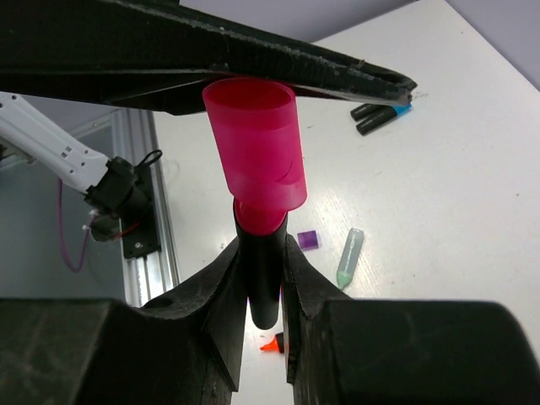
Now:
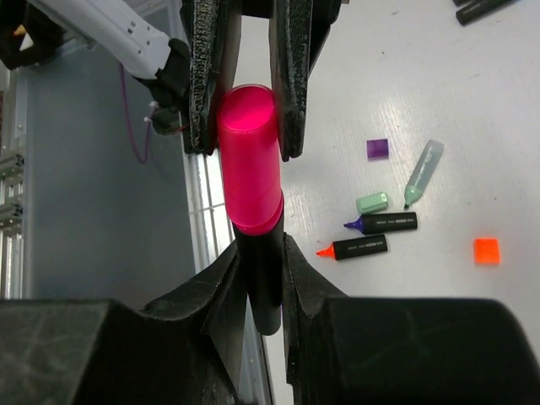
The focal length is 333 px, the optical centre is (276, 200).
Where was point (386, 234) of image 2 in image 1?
hidden
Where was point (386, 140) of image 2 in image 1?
[314, 231]
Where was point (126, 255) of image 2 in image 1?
hidden
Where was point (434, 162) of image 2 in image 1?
[357, 248]
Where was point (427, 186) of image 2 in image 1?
[355, 270]
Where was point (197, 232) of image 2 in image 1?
hidden
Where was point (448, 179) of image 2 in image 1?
[372, 261]
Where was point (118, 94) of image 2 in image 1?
[56, 205]
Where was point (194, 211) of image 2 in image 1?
hidden
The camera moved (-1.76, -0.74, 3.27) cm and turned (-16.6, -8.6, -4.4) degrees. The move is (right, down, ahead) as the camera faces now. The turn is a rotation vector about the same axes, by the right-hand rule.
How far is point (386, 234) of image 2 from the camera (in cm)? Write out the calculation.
In image 1: hidden, so can't triangulate
Depth by eye ≈ 46.7 cm
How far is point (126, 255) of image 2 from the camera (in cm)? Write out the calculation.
In image 1: hidden, so can't triangulate
Depth by eye ≈ 60.9 cm
